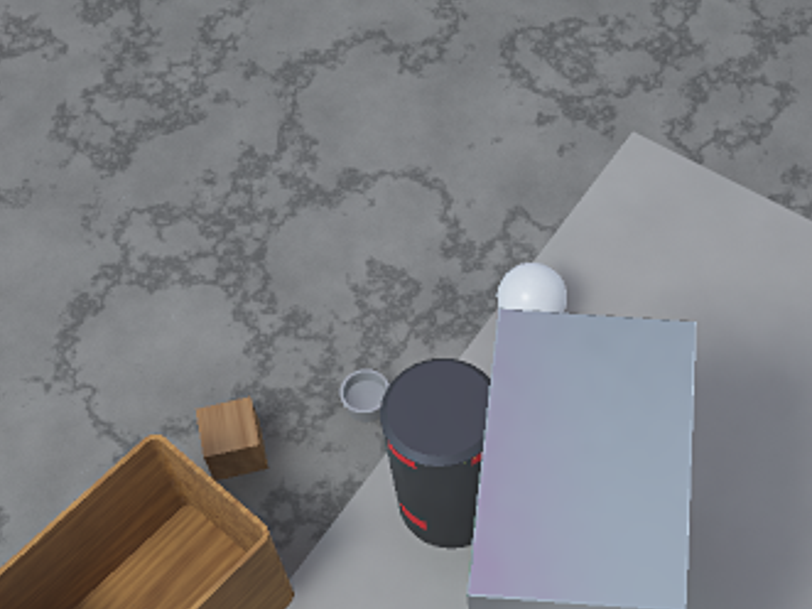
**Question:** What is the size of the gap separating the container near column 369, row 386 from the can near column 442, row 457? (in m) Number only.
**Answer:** 0.041

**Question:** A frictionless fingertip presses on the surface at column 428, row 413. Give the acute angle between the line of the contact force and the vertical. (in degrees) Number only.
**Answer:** 0

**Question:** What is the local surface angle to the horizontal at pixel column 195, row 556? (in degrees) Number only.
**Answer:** 0

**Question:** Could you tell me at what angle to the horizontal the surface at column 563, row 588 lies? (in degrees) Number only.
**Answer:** 2

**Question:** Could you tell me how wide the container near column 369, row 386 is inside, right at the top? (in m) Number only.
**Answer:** 0.027

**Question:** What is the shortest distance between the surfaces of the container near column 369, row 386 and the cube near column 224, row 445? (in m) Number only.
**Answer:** 0.052

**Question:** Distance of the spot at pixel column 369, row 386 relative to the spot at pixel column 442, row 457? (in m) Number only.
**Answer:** 0.170

